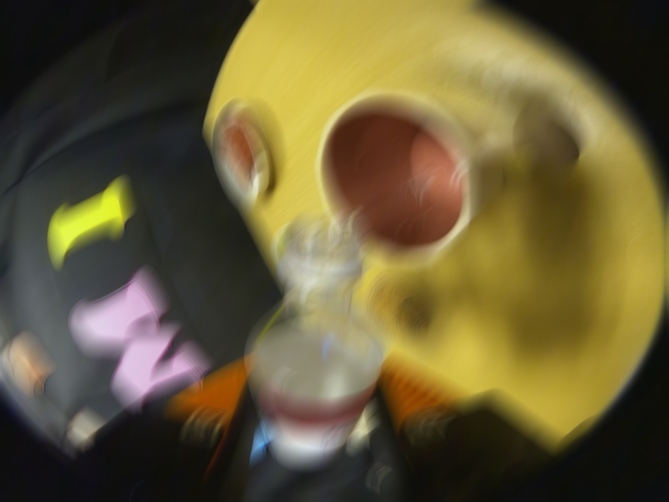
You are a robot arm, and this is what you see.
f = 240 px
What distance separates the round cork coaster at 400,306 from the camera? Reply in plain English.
The round cork coaster at 400,306 is at a depth of 28.1 centimetres.
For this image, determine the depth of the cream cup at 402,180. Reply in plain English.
The z-distance from the camera to the cream cup at 402,180 is 15.8 centimetres.
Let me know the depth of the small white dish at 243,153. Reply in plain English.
The estimated depth of the small white dish at 243,153 from the camera is 37.3 centimetres.
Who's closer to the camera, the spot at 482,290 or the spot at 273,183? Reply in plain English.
Depth-wise, of the spot at 482,290 and the spot at 273,183, the nearer is the spot at 482,290.
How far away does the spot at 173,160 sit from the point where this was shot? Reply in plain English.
Along the camera's viewing axis, the spot at 173,160 is 58.4 centimetres out.
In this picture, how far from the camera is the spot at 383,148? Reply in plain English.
The camera depth at the spot at 383,148 is 13.6 centimetres.
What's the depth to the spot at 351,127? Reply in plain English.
Looking through the camera, the spot at 351,127 is about 10.1 centimetres away.
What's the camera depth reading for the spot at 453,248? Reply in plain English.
The camera depth at the spot at 453,248 is 19.7 centimetres.
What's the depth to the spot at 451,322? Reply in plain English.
Measured from the camera, the spot at 451,322 is 23.8 centimetres away.
